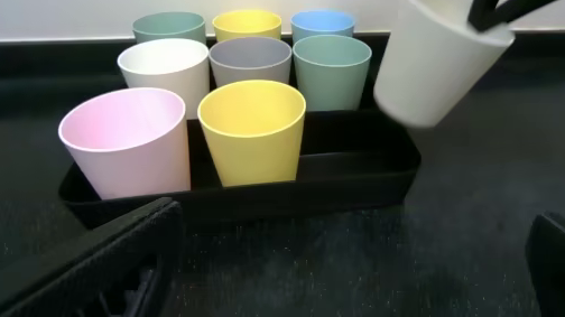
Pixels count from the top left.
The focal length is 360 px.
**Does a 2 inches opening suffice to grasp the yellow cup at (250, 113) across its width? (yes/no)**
no

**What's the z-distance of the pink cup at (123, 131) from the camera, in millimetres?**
272 millimetres

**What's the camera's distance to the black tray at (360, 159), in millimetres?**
341 millimetres

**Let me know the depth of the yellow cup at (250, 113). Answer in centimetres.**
29.0 centimetres

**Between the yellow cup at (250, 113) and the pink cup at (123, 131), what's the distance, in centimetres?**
9.4 centimetres

